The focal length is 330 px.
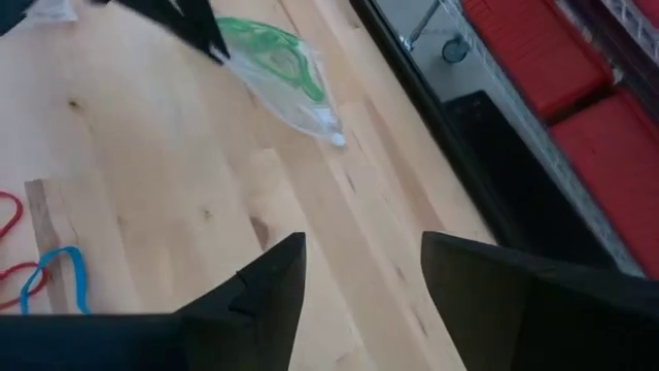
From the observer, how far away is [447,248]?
9.0cm

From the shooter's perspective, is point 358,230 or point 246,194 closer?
point 246,194

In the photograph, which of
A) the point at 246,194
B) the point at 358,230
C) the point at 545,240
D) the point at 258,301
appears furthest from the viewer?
the point at 545,240

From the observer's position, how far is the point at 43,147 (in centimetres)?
23.4

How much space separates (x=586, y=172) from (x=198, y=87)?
1.136 m

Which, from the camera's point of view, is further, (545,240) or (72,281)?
(545,240)

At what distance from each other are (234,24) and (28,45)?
0.170m

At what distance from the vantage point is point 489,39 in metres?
1.150

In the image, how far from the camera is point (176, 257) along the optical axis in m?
0.235

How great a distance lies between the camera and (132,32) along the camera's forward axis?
30.0 centimetres

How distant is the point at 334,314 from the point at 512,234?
0.207m

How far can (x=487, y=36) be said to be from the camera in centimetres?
115.2

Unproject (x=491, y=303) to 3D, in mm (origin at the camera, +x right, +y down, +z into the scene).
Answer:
(35, 25, 72)

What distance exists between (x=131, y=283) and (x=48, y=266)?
1.91 inches

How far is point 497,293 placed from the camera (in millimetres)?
70

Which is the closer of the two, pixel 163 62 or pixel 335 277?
pixel 335 277

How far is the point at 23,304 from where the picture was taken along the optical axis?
19.3 centimetres

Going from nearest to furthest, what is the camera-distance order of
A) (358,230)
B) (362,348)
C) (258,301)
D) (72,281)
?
(258,301) → (72,281) → (362,348) → (358,230)

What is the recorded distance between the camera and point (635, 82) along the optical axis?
0.913 metres

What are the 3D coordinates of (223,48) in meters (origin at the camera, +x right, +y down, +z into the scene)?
(-0.070, -0.090, 0.217)

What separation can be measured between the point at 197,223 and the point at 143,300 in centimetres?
6.2

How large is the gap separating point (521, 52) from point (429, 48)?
2.106 feet

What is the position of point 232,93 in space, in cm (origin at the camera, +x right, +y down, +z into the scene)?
(-9.3, -8.8, 31.0)
